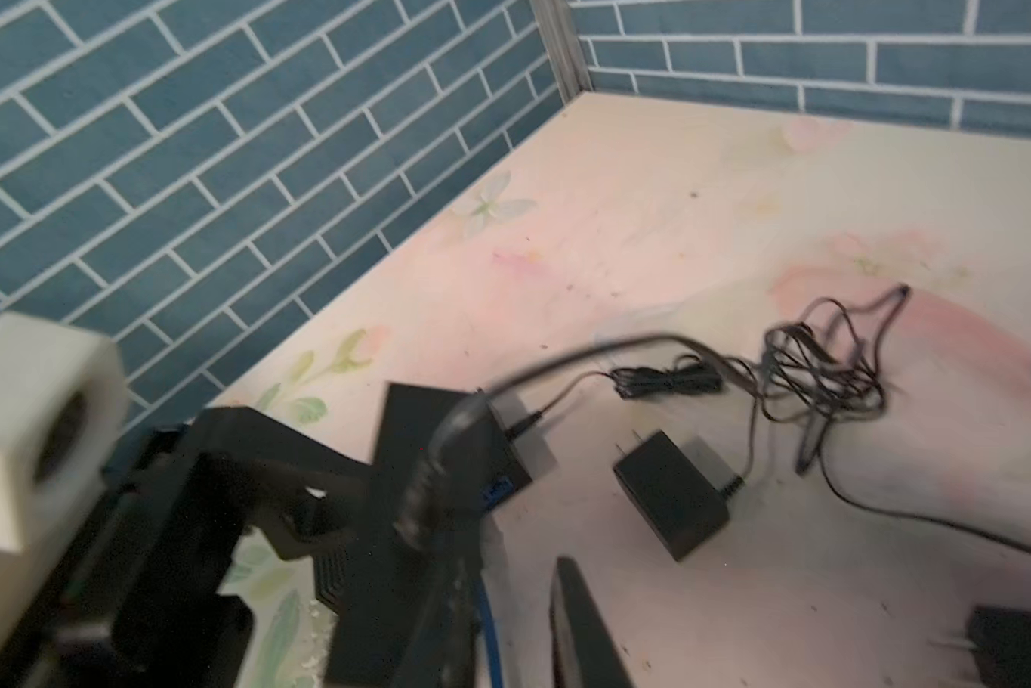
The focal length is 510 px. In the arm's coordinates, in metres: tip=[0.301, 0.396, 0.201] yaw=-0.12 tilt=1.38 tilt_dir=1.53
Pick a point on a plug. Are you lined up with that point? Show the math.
Plug: at (674, 496)
Spot straight below the gripper: (498, 585)
Offset right in the picture ≈ 0.031 m
Offset up in the picture ≈ 0.097 m
Picture right, in the arm's axes = (cos(yaw), sin(yaw)) = (cos(-0.12), sin(-0.12)) = (0.993, -0.120)
Picture up, in the arm's axes = (-sin(yaw), cos(yaw)) = (0.120, 0.993)
Move = offset right · picture right + offset up · picture up = 0.031 · (0.993, -0.120) + 0.097 · (0.120, 0.993) = (0.042, 0.093) m
New position = tip + move = (0.301, 0.396) + (0.042, 0.093) = (0.343, 0.489) m
Distance to move = √(0.042² + 0.093²) = 0.102 m
Lined up (within 0.02 m)? 0.102 ≥ 0.02, so no
